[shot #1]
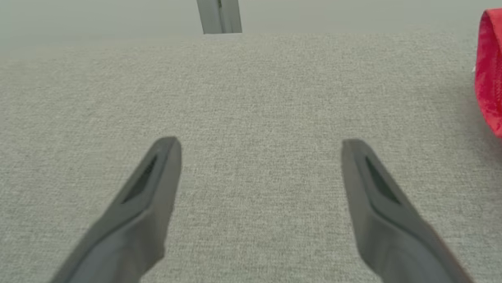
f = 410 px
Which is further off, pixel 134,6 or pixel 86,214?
Pixel 134,6.
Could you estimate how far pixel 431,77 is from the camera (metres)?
Approx. 0.315 metres.
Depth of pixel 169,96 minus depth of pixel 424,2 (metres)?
Approx. -0.356 metres.
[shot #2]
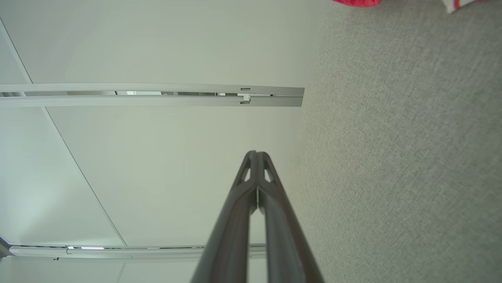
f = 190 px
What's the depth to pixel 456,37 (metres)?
Approx. 0.107 metres.
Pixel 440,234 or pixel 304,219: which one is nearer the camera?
Pixel 440,234.
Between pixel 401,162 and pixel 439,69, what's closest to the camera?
Pixel 439,69.
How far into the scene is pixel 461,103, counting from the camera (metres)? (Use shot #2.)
Approx. 0.108 metres.
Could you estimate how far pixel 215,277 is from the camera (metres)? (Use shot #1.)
Approx. 0.201 metres.
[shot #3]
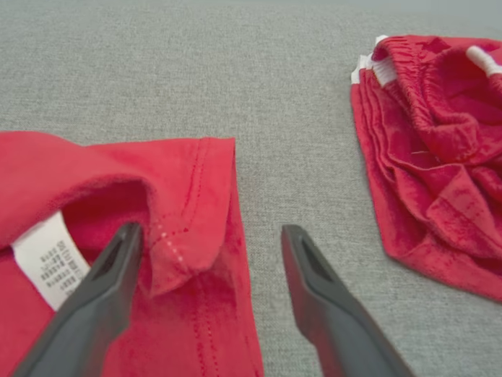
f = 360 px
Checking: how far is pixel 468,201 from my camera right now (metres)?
Approx. 0.155 metres.
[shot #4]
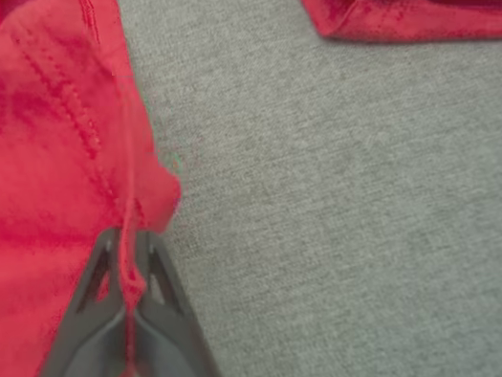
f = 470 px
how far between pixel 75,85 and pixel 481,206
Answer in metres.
Approx. 0.119 metres.
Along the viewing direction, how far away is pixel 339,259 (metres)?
Approx. 0.147 metres.
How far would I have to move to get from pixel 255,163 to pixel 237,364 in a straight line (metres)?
Approx. 0.064 metres.
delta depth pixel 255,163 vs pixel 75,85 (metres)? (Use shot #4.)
Approx. 0.040 metres.
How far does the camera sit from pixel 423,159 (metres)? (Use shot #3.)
Approx. 0.184 metres.
